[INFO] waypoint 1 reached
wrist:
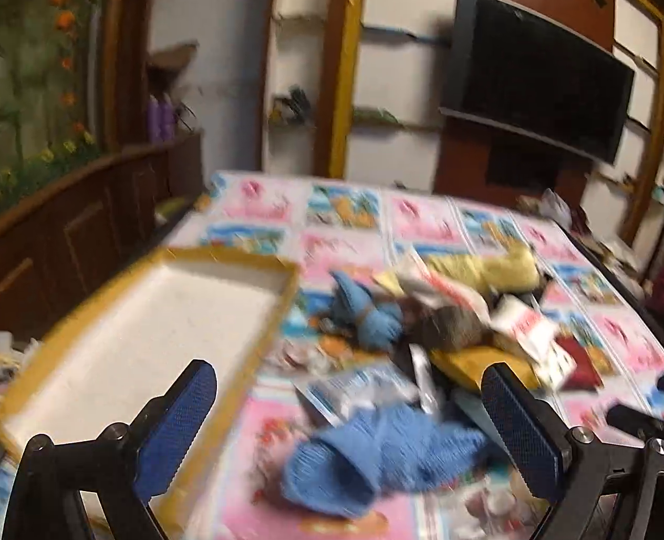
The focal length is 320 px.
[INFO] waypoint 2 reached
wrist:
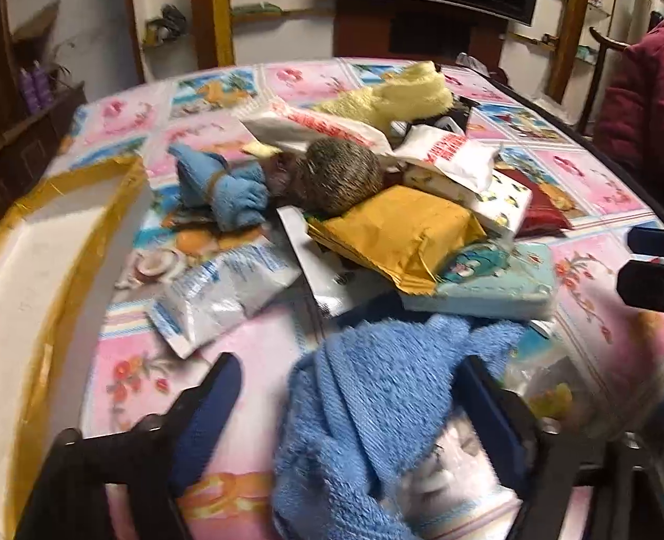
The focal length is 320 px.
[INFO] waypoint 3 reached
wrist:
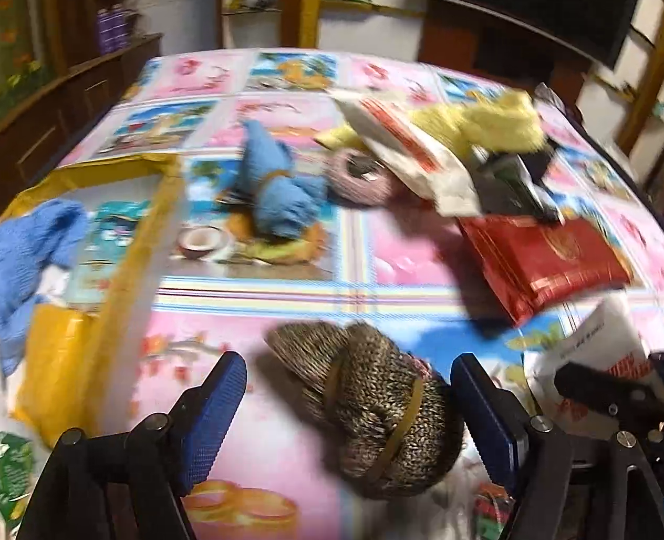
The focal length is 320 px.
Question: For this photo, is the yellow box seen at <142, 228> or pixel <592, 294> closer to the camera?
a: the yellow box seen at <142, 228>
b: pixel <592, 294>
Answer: a

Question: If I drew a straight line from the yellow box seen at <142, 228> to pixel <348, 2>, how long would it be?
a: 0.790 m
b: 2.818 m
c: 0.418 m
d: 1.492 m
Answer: d

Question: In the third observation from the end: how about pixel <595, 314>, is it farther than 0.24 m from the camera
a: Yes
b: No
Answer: a

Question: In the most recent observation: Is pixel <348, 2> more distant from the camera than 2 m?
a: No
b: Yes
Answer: a

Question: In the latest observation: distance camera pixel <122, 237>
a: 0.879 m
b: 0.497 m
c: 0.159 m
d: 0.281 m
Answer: c

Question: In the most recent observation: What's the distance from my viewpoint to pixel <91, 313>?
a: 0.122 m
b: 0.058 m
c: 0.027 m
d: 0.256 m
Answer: a

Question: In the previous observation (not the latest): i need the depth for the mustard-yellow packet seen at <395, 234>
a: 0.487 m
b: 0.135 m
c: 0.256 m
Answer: b

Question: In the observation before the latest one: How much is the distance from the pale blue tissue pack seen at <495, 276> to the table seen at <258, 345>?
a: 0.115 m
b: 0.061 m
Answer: a

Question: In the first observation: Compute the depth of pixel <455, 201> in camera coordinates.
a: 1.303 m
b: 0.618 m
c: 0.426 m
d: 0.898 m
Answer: b

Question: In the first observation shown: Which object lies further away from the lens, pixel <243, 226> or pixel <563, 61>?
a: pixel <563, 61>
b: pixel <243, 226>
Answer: a

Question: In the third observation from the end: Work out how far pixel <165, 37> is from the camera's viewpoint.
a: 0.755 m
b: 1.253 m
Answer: b

